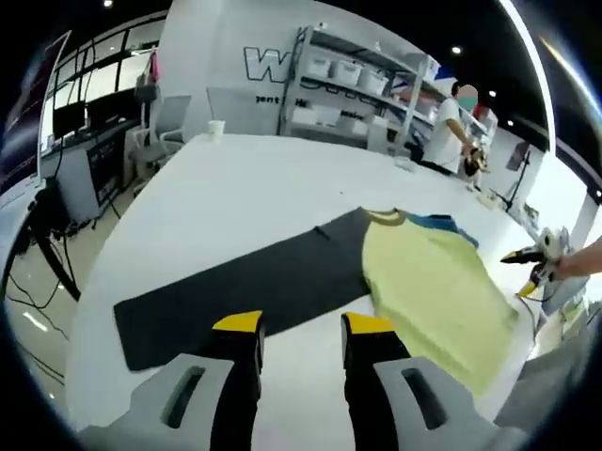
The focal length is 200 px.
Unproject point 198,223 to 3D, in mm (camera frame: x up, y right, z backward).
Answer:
(4, -177, -297)

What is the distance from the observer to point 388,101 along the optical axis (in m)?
1.850

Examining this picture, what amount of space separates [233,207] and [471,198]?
1366 mm

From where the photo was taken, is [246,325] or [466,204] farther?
[466,204]

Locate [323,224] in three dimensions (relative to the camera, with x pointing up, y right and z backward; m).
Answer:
(0.003, 0.033, -0.364)

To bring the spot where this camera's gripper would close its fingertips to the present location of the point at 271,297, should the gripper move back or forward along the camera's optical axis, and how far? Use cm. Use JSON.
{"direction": "forward", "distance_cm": 9.6}

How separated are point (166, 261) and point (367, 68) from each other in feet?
10.341

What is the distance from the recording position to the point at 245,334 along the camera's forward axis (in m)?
0.081

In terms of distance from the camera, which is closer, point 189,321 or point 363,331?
point 363,331

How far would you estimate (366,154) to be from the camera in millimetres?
1015

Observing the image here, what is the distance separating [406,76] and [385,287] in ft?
10.231

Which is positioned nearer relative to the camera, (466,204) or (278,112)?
(466,204)

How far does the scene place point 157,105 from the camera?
1.485 metres

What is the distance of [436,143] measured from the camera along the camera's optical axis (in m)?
1.304

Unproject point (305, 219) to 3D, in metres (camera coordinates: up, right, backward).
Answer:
(0.011, 0.000, -0.367)

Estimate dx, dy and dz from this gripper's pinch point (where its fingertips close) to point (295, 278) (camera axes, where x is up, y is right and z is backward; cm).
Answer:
(-1.7, -0.9, -12.6)

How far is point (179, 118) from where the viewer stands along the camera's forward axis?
1525 mm

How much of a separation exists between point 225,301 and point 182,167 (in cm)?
43.2

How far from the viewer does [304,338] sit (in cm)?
18.7

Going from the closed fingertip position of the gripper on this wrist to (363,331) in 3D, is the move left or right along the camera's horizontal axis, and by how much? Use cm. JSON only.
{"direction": "right", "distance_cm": 3.0}

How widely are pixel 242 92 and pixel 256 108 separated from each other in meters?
0.166

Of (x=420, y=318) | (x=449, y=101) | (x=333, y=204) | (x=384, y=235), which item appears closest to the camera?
(x=420, y=318)

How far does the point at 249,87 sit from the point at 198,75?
669 mm

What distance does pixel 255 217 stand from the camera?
1.120 feet

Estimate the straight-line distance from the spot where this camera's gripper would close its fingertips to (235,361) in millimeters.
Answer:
68

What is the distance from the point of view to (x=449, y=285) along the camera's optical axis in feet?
0.933

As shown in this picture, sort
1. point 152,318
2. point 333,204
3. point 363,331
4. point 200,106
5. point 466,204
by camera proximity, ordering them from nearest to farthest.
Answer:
point 363,331 → point 152,318 → point 333,204 → point 466,204 → point 200,106
